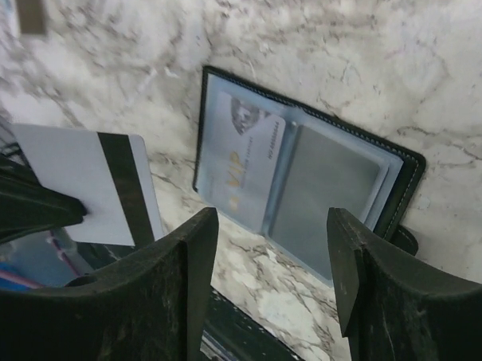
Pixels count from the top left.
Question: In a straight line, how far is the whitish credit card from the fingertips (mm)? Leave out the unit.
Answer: 88

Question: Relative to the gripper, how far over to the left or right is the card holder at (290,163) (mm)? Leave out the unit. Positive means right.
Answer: 8

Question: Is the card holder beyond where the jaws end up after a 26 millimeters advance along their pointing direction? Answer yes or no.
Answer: yes

